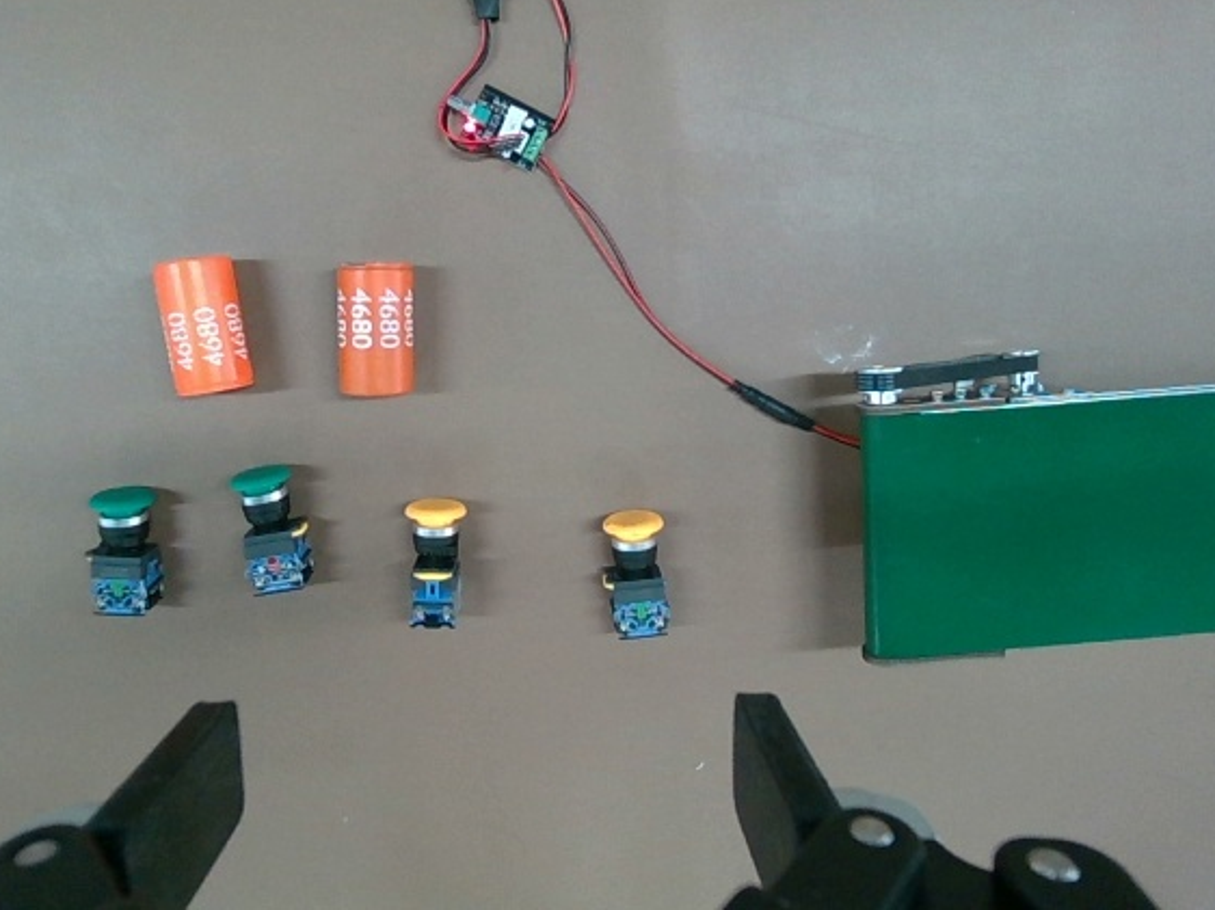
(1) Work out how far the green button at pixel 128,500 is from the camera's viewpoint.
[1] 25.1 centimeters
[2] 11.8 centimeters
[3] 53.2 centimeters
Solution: 3
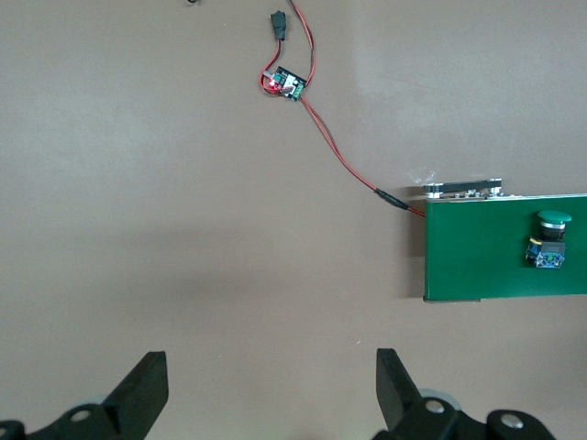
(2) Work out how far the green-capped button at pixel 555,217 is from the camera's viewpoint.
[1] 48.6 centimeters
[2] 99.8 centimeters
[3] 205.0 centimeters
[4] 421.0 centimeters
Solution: 1
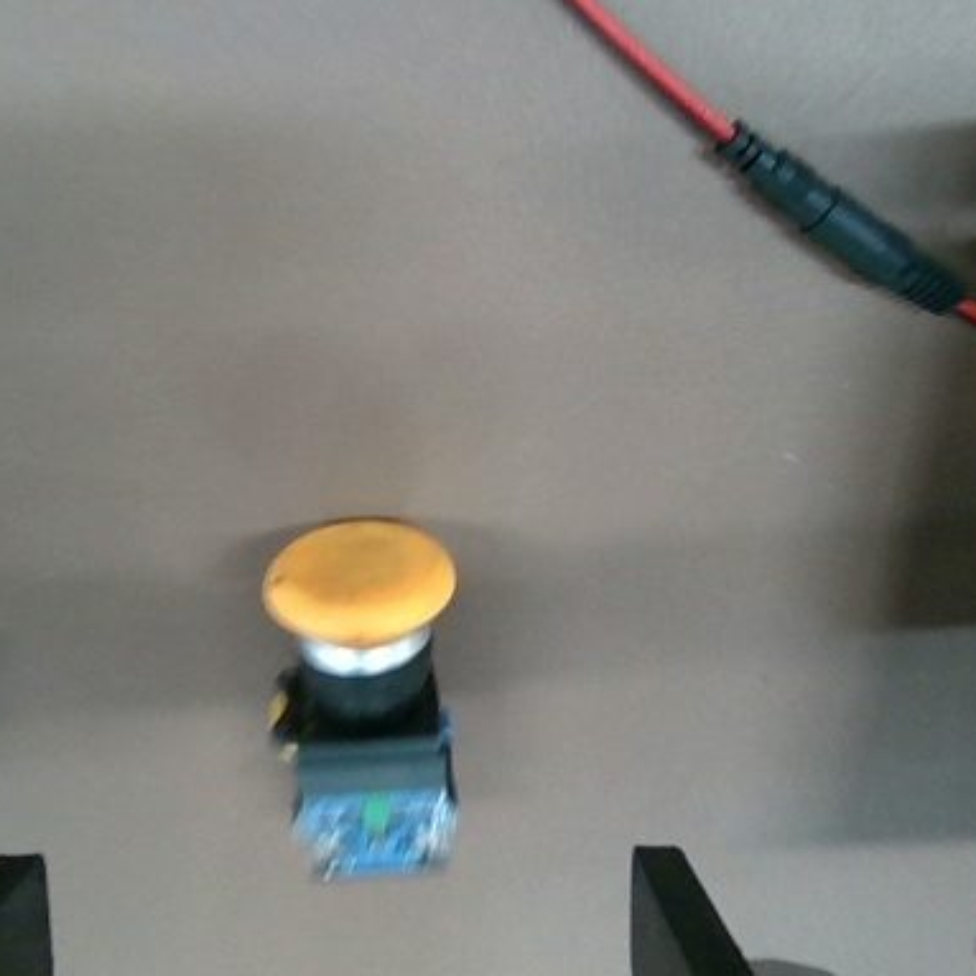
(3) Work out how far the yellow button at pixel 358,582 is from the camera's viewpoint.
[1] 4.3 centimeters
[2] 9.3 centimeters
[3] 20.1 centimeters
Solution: 3
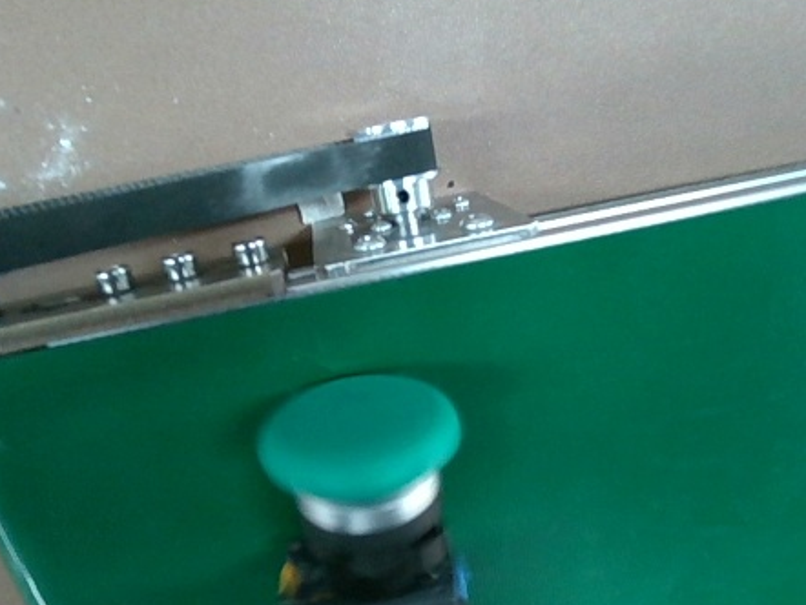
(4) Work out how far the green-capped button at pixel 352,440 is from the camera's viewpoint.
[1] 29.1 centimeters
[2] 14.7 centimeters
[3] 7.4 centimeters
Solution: 2
